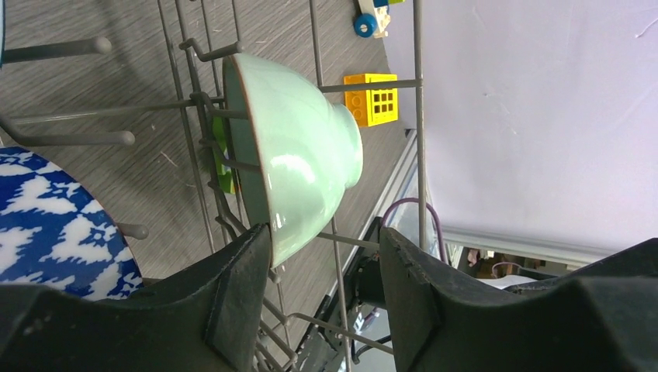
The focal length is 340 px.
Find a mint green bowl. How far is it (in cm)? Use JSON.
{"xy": [298, 137], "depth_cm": 14.7}
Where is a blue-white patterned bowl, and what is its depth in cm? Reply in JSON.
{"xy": [64, 251], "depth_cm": 9.3}
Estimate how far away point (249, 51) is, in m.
0.291
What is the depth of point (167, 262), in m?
0.246
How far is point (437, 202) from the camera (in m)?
0.762
